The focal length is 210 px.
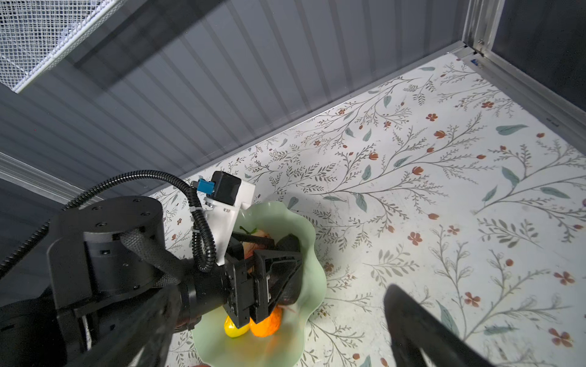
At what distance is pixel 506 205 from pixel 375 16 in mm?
373

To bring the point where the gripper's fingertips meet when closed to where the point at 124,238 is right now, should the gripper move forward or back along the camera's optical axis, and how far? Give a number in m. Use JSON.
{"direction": "forward", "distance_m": 0.054}

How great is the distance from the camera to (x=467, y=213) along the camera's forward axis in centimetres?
27.3

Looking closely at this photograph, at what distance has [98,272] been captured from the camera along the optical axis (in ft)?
0.486

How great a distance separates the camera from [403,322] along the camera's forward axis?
8.0 centimetres

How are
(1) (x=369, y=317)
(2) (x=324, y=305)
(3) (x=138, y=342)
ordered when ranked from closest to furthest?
(3) (x=138, y=342), (1) (x=369, y=317), (2) (x=324, y=305)

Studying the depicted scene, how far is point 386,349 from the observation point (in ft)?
0.795

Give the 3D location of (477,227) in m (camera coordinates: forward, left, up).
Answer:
(0.261, -0.248, -0.057)

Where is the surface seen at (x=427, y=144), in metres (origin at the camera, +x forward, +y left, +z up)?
(0.344, -0.243, 0.054)

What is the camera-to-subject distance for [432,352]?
65 mm

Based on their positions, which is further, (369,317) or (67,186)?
(67,186)

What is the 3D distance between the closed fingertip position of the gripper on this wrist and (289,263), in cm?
17.1

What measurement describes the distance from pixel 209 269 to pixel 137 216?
8.4 centimetres

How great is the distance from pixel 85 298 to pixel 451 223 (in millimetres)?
392

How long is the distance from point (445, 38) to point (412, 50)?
2.66 inches

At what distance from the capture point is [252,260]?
22.4 centimetres

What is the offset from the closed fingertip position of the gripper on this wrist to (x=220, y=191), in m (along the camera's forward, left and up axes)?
(0.126, 0.066, 0.038)

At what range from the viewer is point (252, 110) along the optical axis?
542 mm

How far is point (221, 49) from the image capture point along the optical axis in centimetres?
42.8

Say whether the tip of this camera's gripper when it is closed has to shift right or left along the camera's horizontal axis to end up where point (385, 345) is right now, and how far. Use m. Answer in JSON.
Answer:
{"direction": "right", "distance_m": 0.124}

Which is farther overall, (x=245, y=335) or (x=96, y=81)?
(x=96, y=81)

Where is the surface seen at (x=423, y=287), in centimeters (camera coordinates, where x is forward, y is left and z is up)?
(25.5, -17.5, -12.7)

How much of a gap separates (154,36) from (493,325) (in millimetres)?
650

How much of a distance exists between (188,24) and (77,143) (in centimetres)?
47.8

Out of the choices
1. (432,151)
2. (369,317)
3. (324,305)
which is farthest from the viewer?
(432,151)

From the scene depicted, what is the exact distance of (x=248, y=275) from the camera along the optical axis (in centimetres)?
21.5

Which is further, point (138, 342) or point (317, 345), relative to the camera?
point (317, 345)
